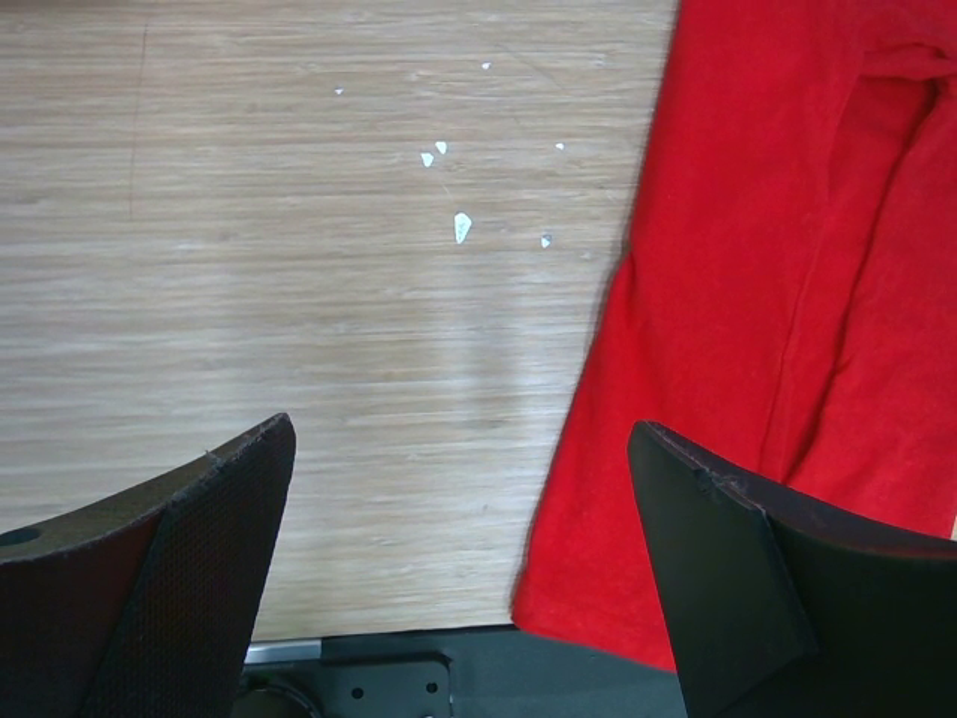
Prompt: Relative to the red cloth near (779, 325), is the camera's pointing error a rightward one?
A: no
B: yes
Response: A

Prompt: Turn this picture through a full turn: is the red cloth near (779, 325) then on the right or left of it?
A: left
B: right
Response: B

